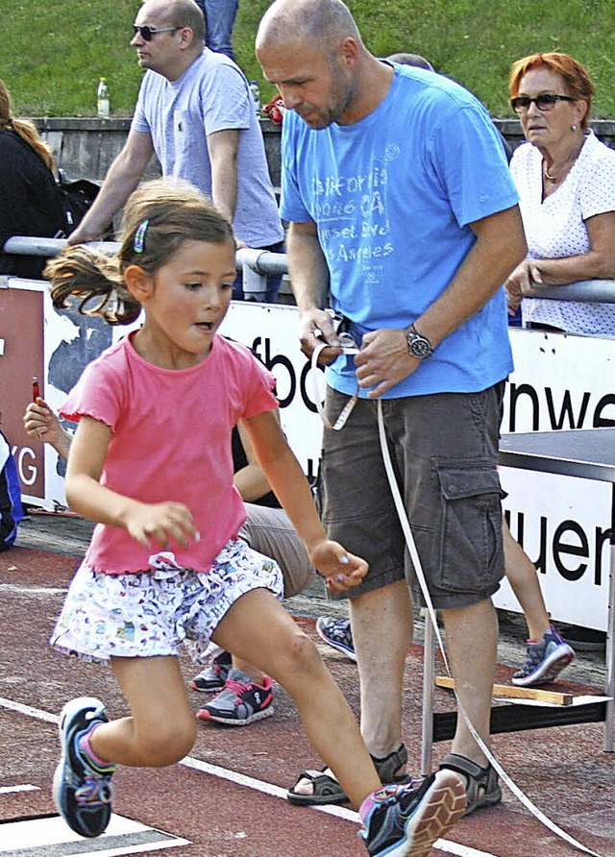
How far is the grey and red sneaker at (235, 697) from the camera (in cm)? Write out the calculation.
Opposite edges: (197, 712), (273, 712)
Real span across the view ≈ 24.5 cm
Span in pixels = 273 − 197 = 76 px
Focal length ≈ 3290 px
Depth = focal length × real span ÷ span in pixels = 3290 × 24.5 ÷ 76 = 1060.6 cm
